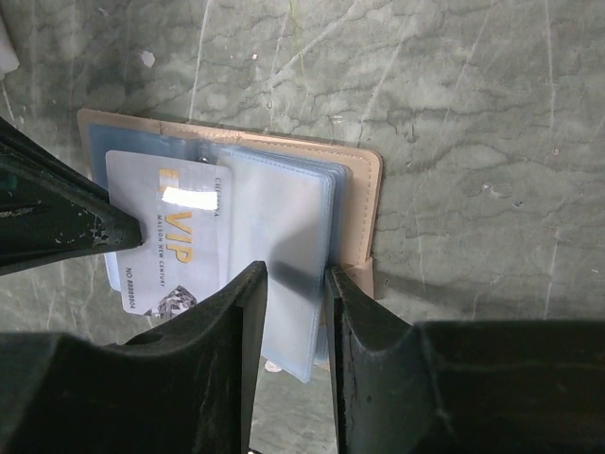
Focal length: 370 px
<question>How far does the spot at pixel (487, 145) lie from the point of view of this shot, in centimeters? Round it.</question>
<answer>About 12 cm.</answer>
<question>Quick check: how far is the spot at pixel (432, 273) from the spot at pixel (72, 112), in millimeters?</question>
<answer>Roughly 197 mm in a straight line.</answer>
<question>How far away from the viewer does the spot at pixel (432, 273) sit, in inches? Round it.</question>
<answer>Around 6 in.</answer>
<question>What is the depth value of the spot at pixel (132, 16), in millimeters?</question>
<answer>Somewhere near 159 mm.</answer>
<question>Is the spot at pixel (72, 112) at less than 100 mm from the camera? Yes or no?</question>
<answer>no</answer>
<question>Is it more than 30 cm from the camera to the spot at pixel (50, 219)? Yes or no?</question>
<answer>no</answer>
